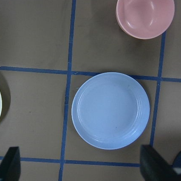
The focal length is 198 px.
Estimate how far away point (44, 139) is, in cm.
52.7
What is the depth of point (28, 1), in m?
0.494
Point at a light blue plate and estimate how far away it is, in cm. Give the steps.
Location: (110, 110)
Opposite edges: (71, 111), (150, 111)
Size in pixels = 150 − 71 = 79 px
Physical size ≈ 20.2 cm
Depth = focal length × physical size / size in pixels = 198 × 20.2 / 79 = 50.6 cm
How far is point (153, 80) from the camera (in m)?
0.522
